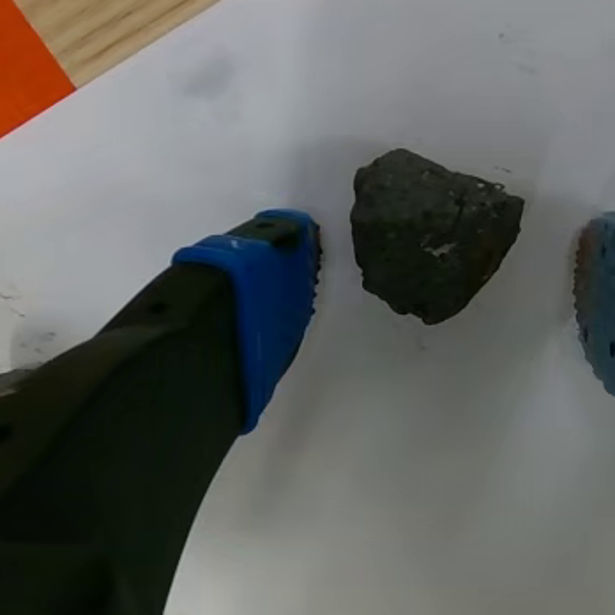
[INFO] dark mineral in frame: True
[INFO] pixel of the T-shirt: T-shirt not visible
